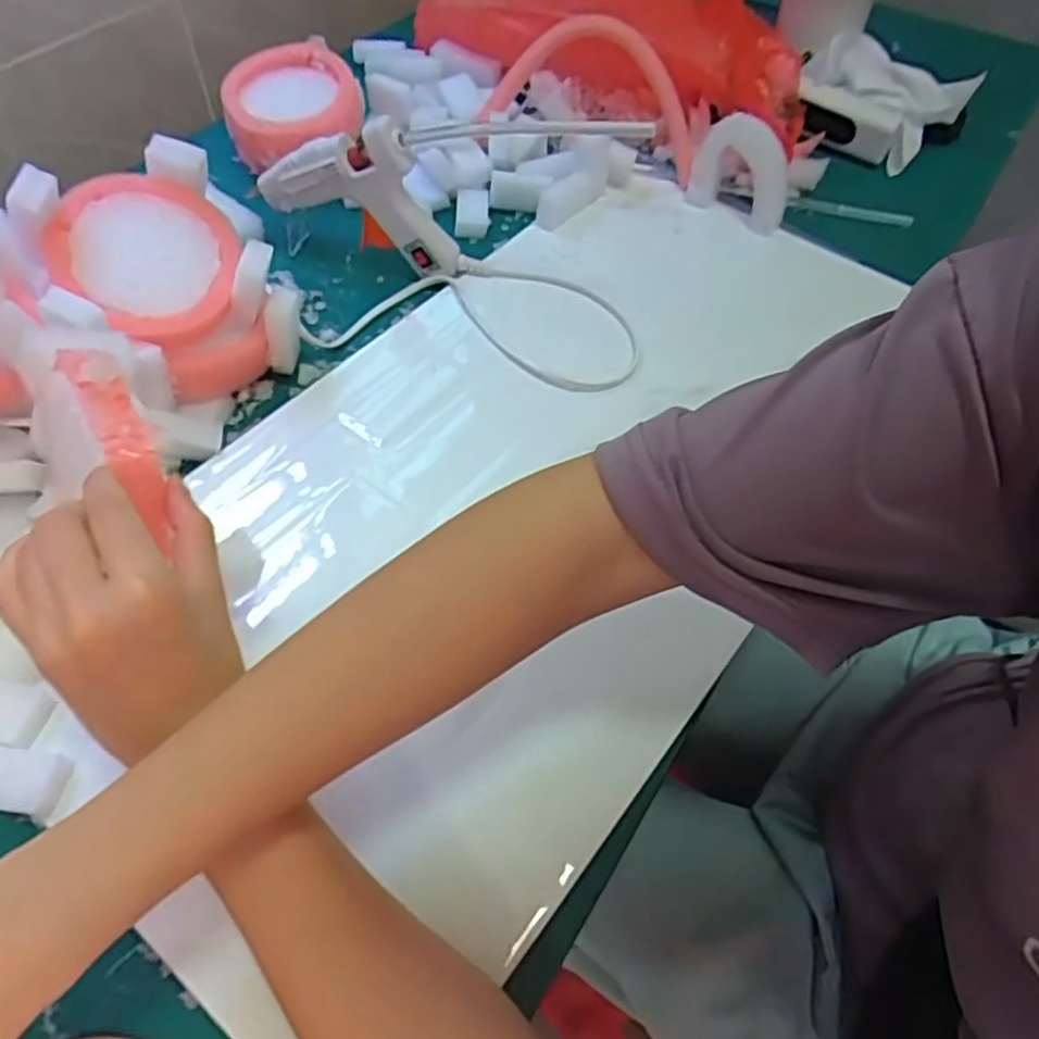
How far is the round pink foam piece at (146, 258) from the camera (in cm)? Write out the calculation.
Opposite edges: (78, 184), (274, 367)
Physical size: about 15.9 cm
Size in pixels = sqrt((274 - 78)^2 + (367 - 184)^2) = 268 px
Focal length: about 780 px
Depth = focal length * physical size / size in pixels = 780 * 15.9 / 268 = 46.3 cm
